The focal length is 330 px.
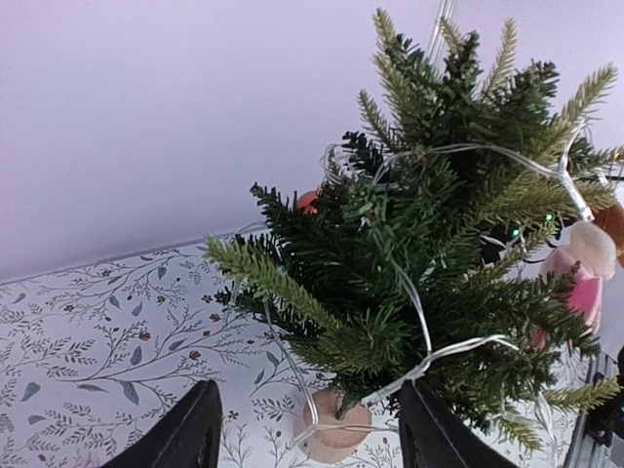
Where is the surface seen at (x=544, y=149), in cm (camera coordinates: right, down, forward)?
(10.1, -3.4, 11.5)

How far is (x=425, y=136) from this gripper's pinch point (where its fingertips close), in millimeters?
117

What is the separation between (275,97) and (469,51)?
19.09 inches

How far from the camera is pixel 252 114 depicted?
563mm

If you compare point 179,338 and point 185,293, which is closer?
point 179,338

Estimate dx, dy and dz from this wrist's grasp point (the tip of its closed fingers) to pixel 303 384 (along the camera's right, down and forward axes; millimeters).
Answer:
(-7, 143, 293)

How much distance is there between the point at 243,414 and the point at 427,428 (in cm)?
33.0

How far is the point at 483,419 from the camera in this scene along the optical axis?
0.135m

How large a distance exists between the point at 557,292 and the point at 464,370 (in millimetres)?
105

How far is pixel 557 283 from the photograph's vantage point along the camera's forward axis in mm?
175

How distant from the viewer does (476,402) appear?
14.4 centimetres

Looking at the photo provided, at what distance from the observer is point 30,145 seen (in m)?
0.338

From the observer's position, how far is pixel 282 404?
0.362 metres

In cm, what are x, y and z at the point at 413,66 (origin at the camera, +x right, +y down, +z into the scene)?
(5.9, -9.2, 16.6)

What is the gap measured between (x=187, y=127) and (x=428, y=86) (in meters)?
0.444

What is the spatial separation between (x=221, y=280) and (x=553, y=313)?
0.477m

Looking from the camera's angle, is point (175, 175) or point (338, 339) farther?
point (175, 175)

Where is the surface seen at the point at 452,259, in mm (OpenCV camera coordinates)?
(94, 20, 203)

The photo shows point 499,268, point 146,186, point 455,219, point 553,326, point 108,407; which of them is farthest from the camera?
point 146,186

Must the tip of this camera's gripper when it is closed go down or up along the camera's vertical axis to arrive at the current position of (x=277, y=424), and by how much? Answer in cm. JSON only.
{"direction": "down", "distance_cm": 17.2}

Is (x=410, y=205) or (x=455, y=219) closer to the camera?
(x=410, y=205)

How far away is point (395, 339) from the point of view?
140 millimetres

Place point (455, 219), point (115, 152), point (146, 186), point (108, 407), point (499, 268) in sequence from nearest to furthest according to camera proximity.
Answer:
point (455, 219) < point (499, 268) < point (108, 407) < point (115, 152) < point (146, 186)

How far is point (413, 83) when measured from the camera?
0.500 feet

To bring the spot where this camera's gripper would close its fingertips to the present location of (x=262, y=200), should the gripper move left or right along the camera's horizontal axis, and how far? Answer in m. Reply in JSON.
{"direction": "left", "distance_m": 0.030}

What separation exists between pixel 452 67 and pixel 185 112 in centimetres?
44.7

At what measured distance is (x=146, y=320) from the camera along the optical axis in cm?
41.4
